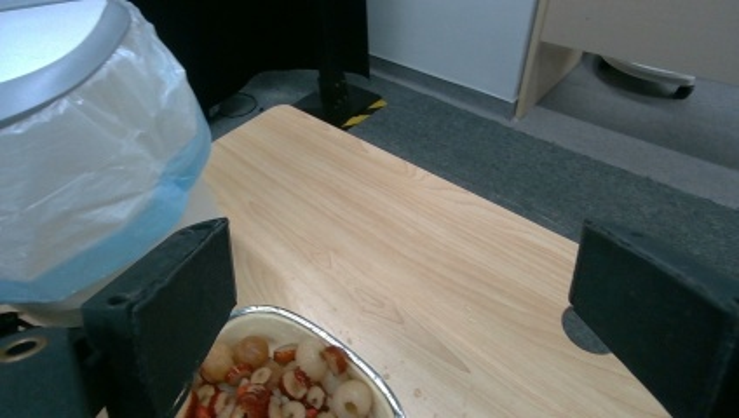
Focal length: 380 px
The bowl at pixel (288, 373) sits 207 millimetres from the camera.
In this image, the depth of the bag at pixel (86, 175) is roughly 228 millimetres.
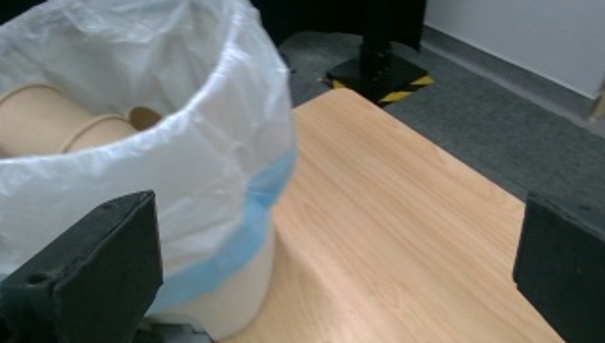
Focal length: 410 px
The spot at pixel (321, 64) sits 1727 millimetres from the camera.
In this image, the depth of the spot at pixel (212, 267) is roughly 239 millimetres.
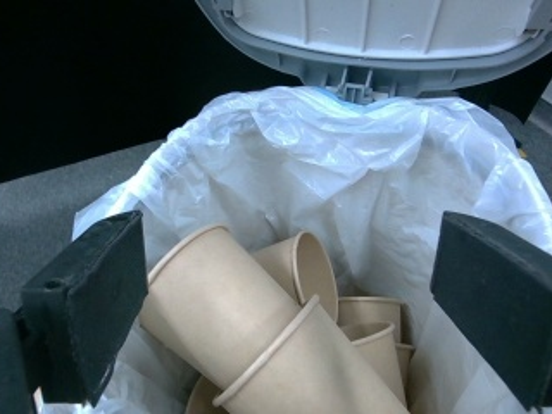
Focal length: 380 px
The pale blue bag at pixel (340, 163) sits 227 millimetres from the camera.
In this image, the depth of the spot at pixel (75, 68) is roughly 1062 millimetres.
